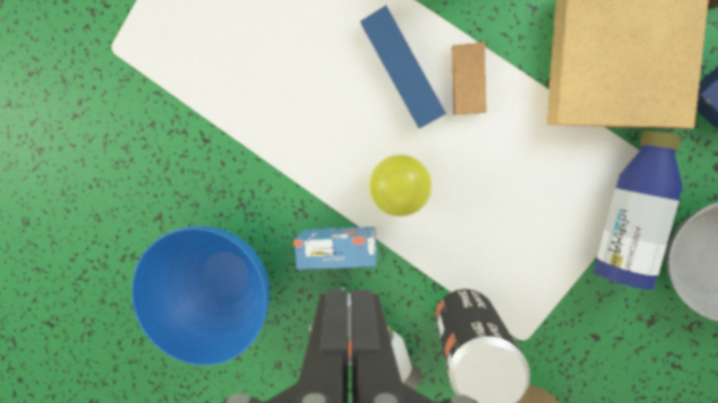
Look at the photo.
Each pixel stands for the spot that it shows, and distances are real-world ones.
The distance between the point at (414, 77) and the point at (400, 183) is 119 mm.
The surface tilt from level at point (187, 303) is 48°.
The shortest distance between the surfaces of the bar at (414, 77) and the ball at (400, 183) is 31 mm.
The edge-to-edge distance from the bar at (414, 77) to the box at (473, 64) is 9 mm.
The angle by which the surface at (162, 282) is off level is 59°.
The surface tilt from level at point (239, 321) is 51°.
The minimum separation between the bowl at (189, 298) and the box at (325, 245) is 32 mm.
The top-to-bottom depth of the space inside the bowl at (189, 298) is 72 mm.
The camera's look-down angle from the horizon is 80°.
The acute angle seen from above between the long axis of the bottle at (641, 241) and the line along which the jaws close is 79°.
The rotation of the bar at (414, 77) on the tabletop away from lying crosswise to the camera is 61°.
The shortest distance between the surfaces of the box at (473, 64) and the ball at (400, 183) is 63 mm.
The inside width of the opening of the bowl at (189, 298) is 143 mm.
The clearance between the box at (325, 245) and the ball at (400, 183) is 25 mm.
